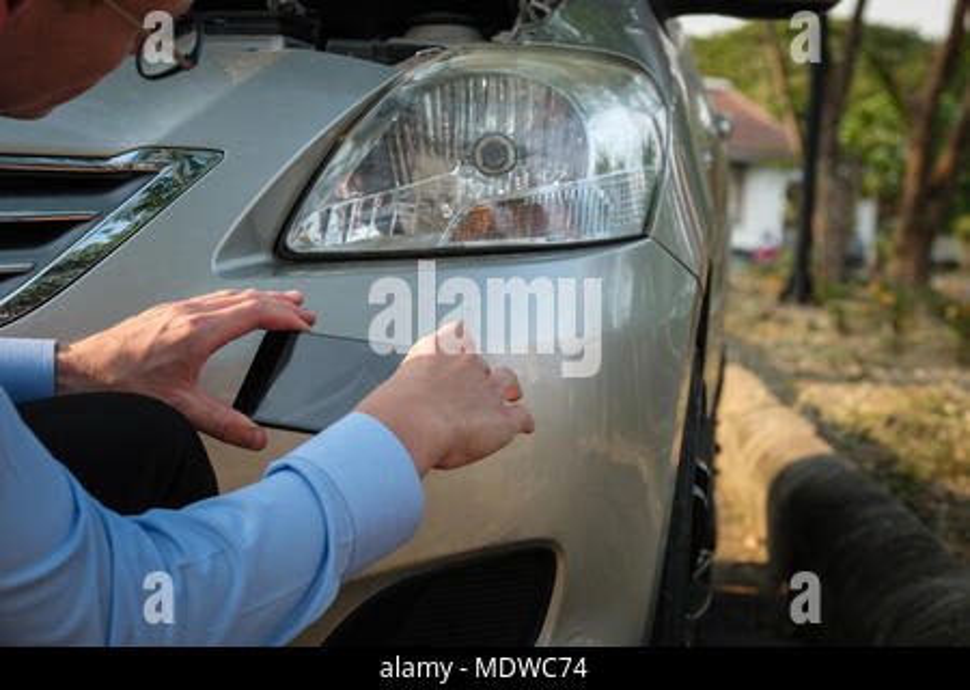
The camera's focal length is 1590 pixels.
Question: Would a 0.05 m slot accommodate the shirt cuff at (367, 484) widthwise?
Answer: No.

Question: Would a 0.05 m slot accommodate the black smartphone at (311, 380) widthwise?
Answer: No.

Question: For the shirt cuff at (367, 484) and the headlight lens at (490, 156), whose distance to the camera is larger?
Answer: The headlight lens.

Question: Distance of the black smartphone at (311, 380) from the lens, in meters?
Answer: 1.353 m.

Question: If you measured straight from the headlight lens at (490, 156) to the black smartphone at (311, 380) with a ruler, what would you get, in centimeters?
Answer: 28.3 cm.

